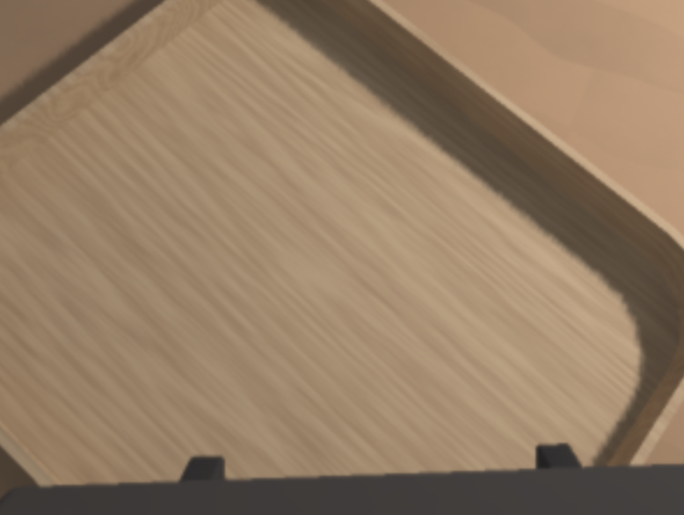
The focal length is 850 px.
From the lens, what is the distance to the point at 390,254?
1.361 feet

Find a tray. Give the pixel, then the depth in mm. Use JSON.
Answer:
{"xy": [290, 258], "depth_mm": 408}

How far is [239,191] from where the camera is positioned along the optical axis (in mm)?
416

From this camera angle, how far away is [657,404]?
38.9 cm

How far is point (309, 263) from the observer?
40.8cm

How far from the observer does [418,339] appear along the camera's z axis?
0.402 metres

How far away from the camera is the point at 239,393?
38.4 cm

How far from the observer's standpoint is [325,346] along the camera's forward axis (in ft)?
1.298

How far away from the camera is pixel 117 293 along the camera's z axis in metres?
0.392
